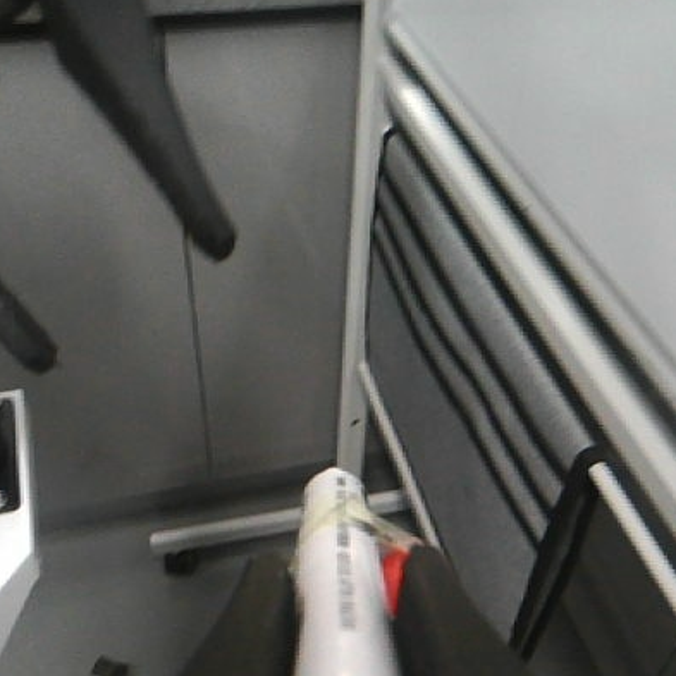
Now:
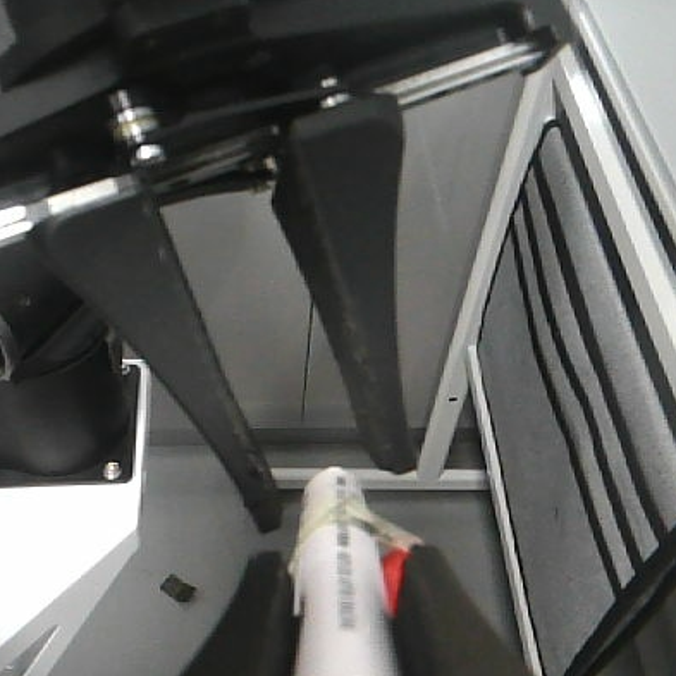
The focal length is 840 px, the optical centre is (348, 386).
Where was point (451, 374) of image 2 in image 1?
[348, 396]
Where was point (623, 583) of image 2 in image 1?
[540, 536]
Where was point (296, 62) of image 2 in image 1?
out of view
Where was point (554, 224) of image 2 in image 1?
[410, 222]
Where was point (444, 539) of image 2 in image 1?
hidden
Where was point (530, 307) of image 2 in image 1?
[408, 305]
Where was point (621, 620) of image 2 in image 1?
[547, 577]
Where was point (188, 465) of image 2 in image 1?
[100, 543]
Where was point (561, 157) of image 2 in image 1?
[405, 160]
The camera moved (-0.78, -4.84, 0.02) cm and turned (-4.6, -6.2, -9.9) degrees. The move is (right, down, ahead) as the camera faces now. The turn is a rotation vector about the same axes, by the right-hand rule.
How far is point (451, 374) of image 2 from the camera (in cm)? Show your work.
In image 1: (348, 396)
Lens distortion: small
Corrected for the turn = (348, 396) rotated by (4.6, 6.2, 9.9) degrees = (443, 336)
Disparity in y = 336 - 374 = -38 px
Pixels from centre = 336 - 386 = -50 px
Depth = (focal length * move down - pixels from centre * move ahead) / disparity = (840 * (-4.84) - (-50) * 0.02) / (-38) = (-4065.6 - (-1)) / (-38) = -4064.6 / (-38) = 107.0 cm
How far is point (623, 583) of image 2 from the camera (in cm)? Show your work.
In image 1: (540, 536)
Lens distortion: small
Corrected for the turn = (540, 536) rotated by (4.6, 6.2, 9.9) degrees = (611, 510)
Disparity in y = 510 - 583 = -73 px
Pixels from centre = 510 - 386 = 124 px
Depth = (focal length * move down - pixels from centre * move ahead) / disparity = (840 * (-4.84) - 124 * 0.02) / (-73) = (-4065.6 - 2.48) / (-73) = -4068.08 / (-73) = 55.7 cm
